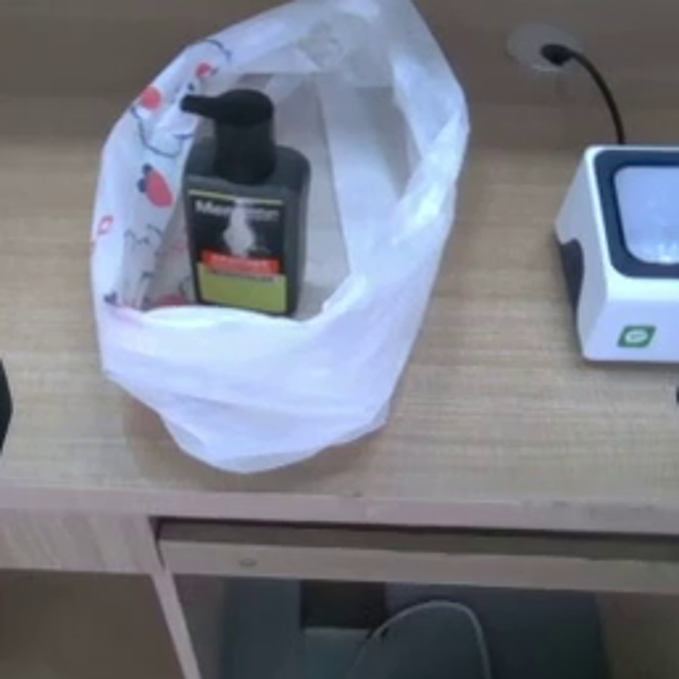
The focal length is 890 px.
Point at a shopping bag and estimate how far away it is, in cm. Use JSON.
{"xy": [288, 380], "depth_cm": 40.4}
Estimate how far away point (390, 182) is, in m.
0.558
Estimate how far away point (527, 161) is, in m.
0.586
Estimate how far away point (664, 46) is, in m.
0.656
